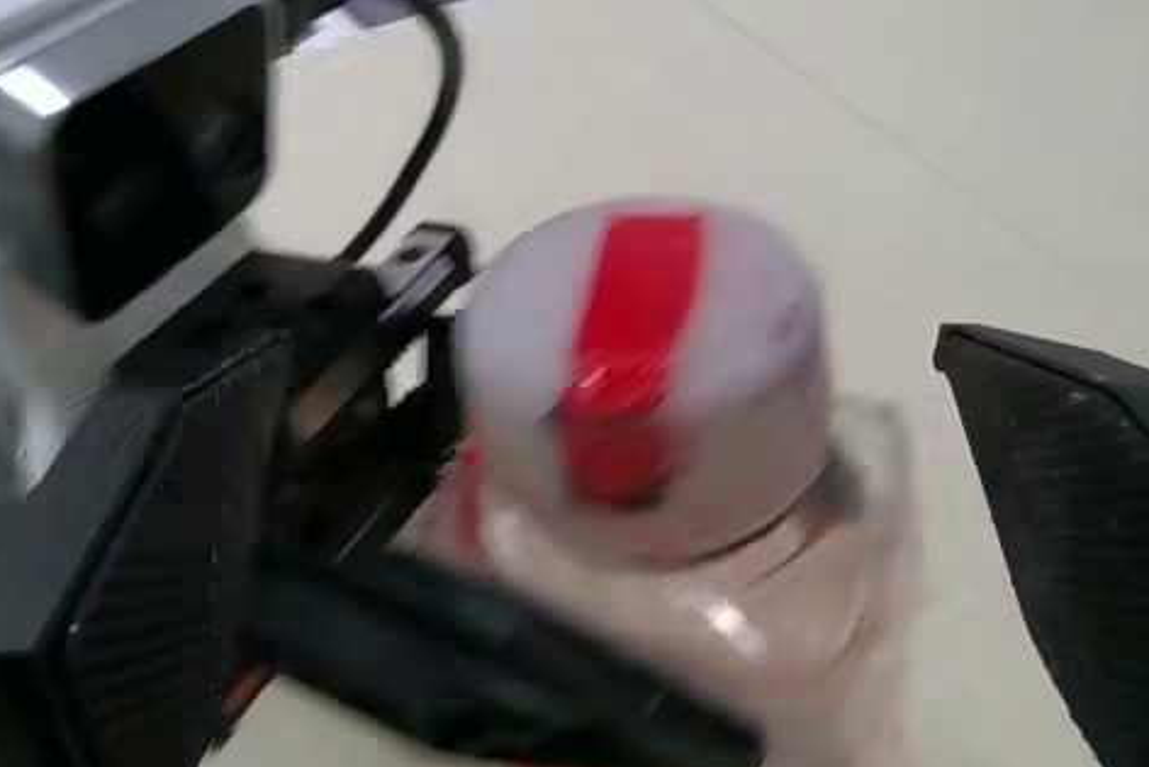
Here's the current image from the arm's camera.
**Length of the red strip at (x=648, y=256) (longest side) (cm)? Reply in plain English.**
The overall length of the red strip at (x=648, y=256) works out to 3.0 cm.

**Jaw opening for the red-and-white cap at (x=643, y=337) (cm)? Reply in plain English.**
Width-wise, the red-and-white cap at (x=643, y=337) comes in at 3.5 cm.

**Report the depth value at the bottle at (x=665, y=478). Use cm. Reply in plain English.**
The bottle at (x=665, y=478) sits 8.7 cm from the camera.

